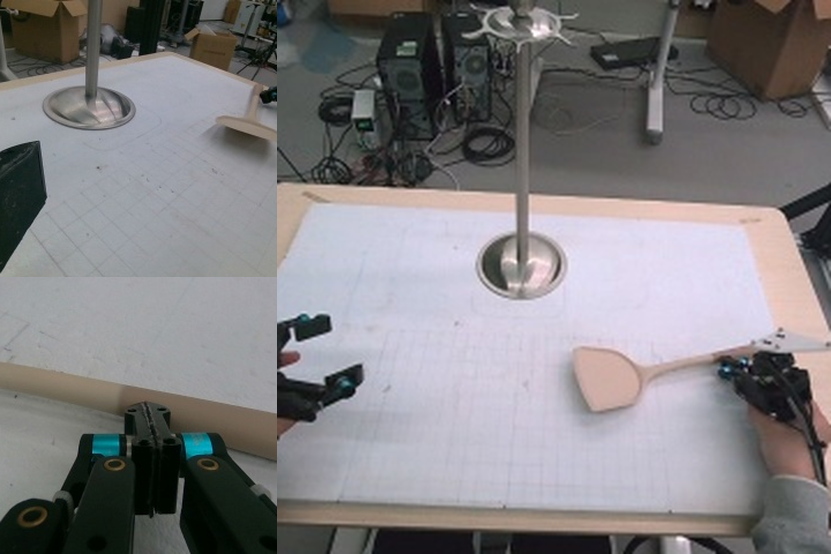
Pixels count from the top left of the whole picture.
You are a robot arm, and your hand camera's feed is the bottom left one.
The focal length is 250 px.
In terms of distance to the camera, between the spatula handle at pixel 47,383 and the spot at pixel 219,440 the larger belongs to the spatula handle at pixel 47,383.
The distance from the camera to the spot at pixel 88,490 is 2.3 inches.
In the real scene, the spot at pixel 250,379 and the spatula handle at pixel 47,383 are separated by 4.1 inches, point to point.
